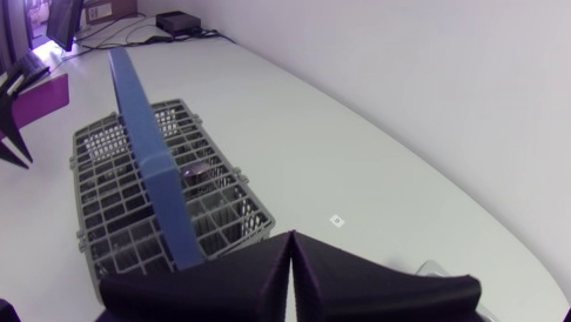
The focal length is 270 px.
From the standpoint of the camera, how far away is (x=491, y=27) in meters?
0.300

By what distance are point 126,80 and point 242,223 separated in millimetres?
132

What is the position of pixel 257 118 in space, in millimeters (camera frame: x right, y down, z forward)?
(-54, -84, 516)

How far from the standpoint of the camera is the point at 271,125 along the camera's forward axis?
0.504 metres

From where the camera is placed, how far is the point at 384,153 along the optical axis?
48.9cm

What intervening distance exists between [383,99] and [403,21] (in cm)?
17.4

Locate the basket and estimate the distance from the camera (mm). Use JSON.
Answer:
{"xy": [154, 199], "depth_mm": 112}

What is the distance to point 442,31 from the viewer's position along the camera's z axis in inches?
14.73

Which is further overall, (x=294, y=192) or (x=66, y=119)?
(x=66, y=119)

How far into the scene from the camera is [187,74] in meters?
0.627

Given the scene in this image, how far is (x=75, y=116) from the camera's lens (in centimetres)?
45.1

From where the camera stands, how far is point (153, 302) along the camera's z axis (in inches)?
1.41

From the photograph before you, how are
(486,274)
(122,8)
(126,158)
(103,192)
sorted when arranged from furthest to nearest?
(122,8)
(486,274)
(126,158)
(103,192)

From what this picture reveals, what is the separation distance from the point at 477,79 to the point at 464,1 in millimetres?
140

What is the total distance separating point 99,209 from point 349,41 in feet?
1.811

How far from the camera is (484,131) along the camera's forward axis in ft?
1.261

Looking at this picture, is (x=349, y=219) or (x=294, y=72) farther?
(x=294, y=72)

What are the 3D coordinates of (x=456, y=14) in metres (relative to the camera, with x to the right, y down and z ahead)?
(0.290, -0.255, 0.339)
